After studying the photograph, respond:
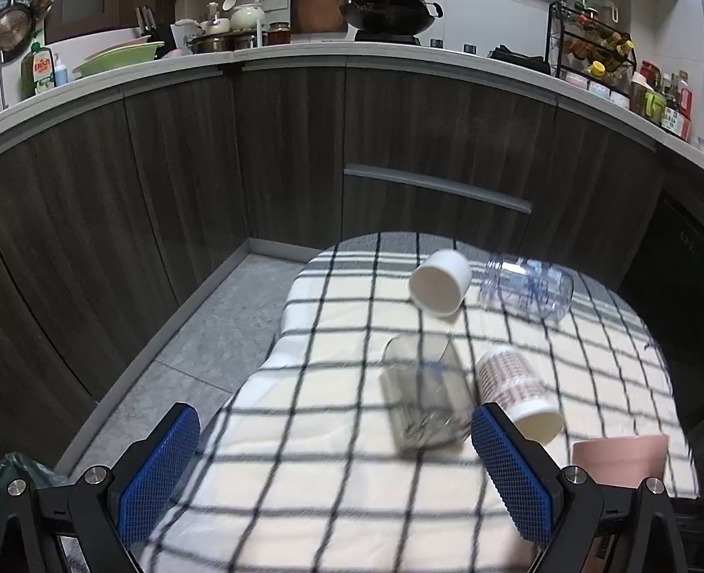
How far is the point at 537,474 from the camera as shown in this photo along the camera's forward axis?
0.216ft

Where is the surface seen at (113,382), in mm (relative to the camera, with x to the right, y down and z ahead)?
(-646, 250, 698)

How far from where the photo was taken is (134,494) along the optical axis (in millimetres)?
55

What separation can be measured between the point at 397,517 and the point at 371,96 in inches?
37.56

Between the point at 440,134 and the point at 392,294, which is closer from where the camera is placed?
the point at 392,294

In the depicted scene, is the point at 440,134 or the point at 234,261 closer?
the point at 440,134

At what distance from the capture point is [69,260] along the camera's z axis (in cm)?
51.5

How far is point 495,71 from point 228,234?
101.7 cm

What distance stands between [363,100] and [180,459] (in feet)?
3.189

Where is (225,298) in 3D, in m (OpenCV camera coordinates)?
(-0.458, 0.040, 1.136)

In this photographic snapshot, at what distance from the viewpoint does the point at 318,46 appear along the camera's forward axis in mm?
756

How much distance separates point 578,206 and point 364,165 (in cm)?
67.6

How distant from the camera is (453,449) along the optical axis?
26.2 centimetres

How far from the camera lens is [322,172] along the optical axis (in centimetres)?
102.8

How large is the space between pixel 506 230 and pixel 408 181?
0.341 meters

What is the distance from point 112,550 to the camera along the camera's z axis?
0.114ft

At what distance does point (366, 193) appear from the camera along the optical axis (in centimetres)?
102.8

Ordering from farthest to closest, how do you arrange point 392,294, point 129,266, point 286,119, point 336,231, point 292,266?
point 292,266 > point 336,231 > point 286,119 > point 129,266 > point 392,294

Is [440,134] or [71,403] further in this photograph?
[440,134]

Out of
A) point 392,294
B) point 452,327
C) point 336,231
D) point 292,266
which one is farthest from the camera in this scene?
point 292,266

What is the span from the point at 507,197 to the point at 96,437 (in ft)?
4.531

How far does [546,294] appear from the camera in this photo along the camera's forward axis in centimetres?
36.5

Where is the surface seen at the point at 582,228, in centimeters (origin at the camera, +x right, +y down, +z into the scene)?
(72.3, -19.4, 84.3)
